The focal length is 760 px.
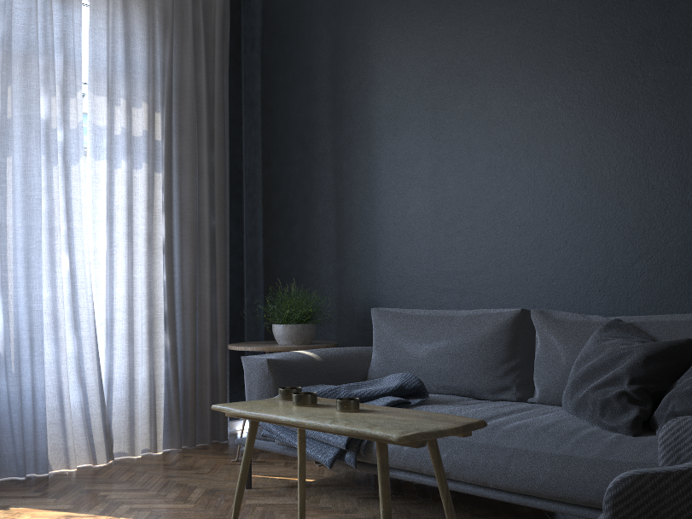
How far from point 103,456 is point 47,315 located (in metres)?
0.79

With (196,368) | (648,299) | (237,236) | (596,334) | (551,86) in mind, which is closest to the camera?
(596,334)

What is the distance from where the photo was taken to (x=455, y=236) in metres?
3.76

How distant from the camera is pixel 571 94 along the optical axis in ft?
10.9

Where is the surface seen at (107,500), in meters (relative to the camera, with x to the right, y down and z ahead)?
(-1.02, 1.03, 3.22)

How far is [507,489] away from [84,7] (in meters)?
3.68

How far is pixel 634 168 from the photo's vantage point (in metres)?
3.13

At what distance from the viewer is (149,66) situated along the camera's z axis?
431cm

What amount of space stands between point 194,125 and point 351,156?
0.97 metres

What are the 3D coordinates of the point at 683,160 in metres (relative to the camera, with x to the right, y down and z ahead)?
(1.31, -0.38, 2.99)

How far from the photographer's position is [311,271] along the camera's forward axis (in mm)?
4495

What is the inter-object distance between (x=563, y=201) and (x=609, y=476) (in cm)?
147

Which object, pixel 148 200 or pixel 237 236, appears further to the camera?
pixel 237 236

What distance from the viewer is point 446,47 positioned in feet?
12.5

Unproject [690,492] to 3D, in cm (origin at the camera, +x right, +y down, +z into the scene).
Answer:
(52, 35, 116)

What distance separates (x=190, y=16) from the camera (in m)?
4.48

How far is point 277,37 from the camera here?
15.6ft

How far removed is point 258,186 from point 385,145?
1.10 m

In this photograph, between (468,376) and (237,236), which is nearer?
(468,376)

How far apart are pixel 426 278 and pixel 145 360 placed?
1.64m

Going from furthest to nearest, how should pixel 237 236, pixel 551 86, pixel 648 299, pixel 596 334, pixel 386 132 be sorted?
1. pixel 237 236
2. pixel 386 132
3. pixel 551 86
4. pixel 648 299
5. pixel 596 334

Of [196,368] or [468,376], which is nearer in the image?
[468,376]

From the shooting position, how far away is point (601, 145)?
3228 mm
